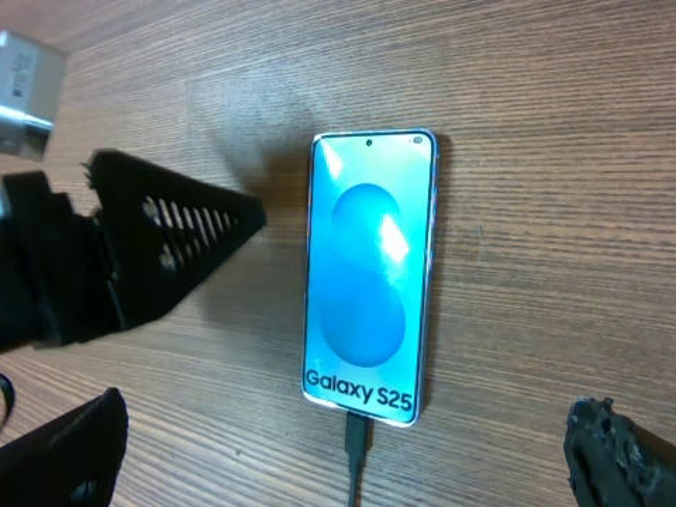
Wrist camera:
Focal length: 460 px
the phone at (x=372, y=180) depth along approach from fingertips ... 15.1 cm
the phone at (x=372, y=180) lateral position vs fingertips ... right by 1.1 cm
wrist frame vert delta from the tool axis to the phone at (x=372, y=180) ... up by 0.9 cm
